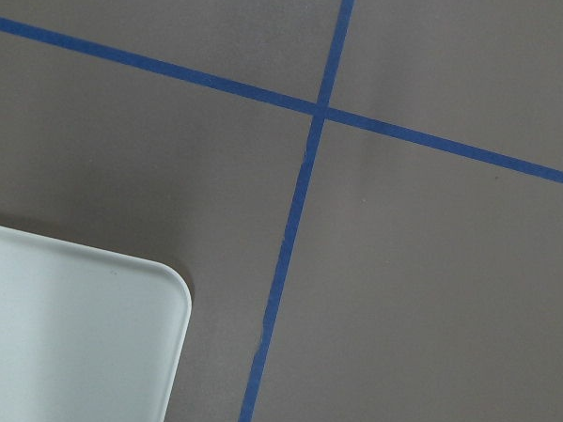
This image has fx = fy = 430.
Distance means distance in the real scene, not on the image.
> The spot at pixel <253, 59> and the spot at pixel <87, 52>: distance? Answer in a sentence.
Measured point to point, the spot at pixel <253, 59> and the spot at pixel <87, 52> are 12.8 centimetres apart.
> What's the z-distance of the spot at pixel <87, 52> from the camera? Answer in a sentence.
Looking through the camera, the spot at pixel <87, 52> is about 33.8 centimetres away.
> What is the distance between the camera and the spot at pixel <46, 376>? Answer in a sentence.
The spot at pixel <46, 376> appears at a camera distance of 33.6 centimetres.
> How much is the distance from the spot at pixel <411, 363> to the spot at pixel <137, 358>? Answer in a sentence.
From the spot at pixel <411, 363> to the spot at pixel <137, 358> it is 22.8 centimetres.
